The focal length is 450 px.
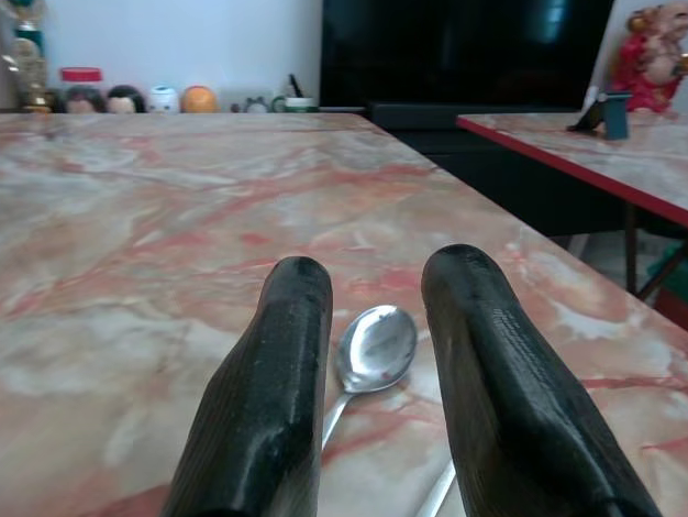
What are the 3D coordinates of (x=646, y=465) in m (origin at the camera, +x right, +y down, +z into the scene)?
(0.141, 0.097, 0.204)

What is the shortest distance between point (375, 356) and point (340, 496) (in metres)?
0.076

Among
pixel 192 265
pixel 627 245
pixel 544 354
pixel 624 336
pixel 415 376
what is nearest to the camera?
pixel 544 354

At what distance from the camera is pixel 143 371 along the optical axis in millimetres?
239

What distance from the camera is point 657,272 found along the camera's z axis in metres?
1.010

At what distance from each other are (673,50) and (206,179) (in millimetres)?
1868

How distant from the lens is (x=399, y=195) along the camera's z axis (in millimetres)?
490

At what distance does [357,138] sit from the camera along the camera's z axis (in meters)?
0.704

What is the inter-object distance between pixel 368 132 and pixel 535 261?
0.449 metres

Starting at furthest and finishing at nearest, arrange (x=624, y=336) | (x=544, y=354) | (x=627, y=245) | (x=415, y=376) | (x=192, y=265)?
(x=627, y=245)
(x=192, y=265)
(x=624, y=336)
(x=415, y=376)
(x=544, y=354)

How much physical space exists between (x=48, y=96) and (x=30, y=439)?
1.240m

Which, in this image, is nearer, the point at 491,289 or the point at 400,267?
the point at 491,289

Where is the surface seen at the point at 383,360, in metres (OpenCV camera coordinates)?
(0.021, 0.055, 0.242)

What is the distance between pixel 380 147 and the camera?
25.94 inches

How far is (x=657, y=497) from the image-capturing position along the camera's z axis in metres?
0.190

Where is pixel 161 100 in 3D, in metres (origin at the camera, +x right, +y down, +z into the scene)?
(-0.512, -0.442, 1.230)

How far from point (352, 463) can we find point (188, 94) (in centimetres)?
129.4

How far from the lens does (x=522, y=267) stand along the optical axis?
1.182 feet

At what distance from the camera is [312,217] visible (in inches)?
16.77

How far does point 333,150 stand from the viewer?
25.05 inches

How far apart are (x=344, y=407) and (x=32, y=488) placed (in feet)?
0.444

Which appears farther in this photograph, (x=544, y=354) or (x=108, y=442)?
(x=108, y=442)

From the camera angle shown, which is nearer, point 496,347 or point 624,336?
point 496,347
